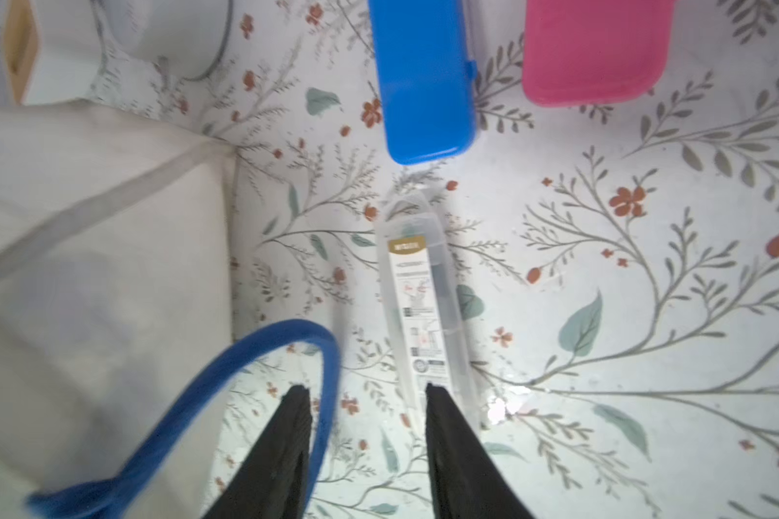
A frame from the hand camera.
In this photo, is the white label on the left or the right side of the gripper? Right.
Quick one: is the gripper right or left of the blue pencil case located at (424, 46) in the frame? Left.
Toward the pink case located at (602, 20): must the blue pencil case located at (424, 46) shift left or right in the frame? Right.
To get the white label onto the blue pencil case located at (424, 46), is the required image direction down or up? Up.
Tell me whether the white label needs to go down or up in the image to reach the pink case located at (602, 20). Up.
If the gripper moves 2 inches forward, will its fingertips overshoot the blue pencil case located at (424, 46)? (yes/no) No.
